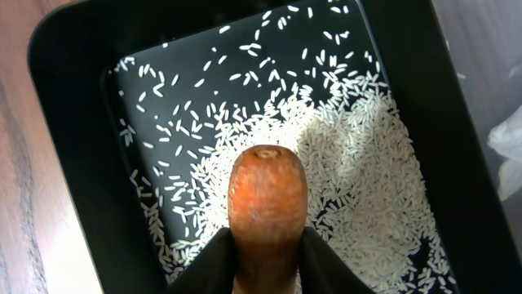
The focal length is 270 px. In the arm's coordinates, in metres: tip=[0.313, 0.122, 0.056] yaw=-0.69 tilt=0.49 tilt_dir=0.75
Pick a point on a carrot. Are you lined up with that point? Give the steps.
Carrot: at (267, 187)
Spot straight below the gripper: (260, 241)
Offset right in the image ≈ 0.001 m
Offset up in the image ≈ 0.021 m
Image right, in the arm's axes = (cos(yaw), sin(yaw)) = (cos(-0.69), sin(-0.69)) = (0.771, -0.637)
Image up, in the arm's axes = (-sin(yaw), cos(yaw)) = (0.637, 0.771)
Move = offset right × image right + offset up × image up = 0.001 × (0.771, -0.637) + 0.021 × (0.637, 0.771) = (0.014, 0.016) m
Target = tip + move = (0.313, 0.122) + (0.014, 0.016) = (0.327, 0.138) m
Distance to move = √(0.014² + 0.016²) = 0.021 m
Lined up (within 0.02 m)? 0.021 ≥ 0.02, so no
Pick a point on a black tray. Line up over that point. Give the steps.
Black tray: at (96, 31)
Spot straight below the gripper: (260, 241)
Offset right in the image ≈ -0.084 m
Offset up in the image ≈ 0.094 m
Image right, in the arm's axes = (cos(yaw), sin(yaw)) = (cos(-0.69), sin(-0.69)) = (0.771, -0.637)
Image up, in the arm's axes = (-sin(yaw), cos(yaw)) = (0.637, 0.771)
Move = offset right × image right + offset up × image up = -0.084 × (0.771, -0.637) + 0.094 × (0.637, 0.771) = (-0.005, 0.126) m
Target = tip + move = (0.313, 0.122) + (-0.005, 0.126) = (0.308, 0.248) m
Distance to move = √((-0.005)² + 0.126²) = 0.126 m
Lined up to begin with (within 0.02 m)? 0.126 ≥ 0.02, so no
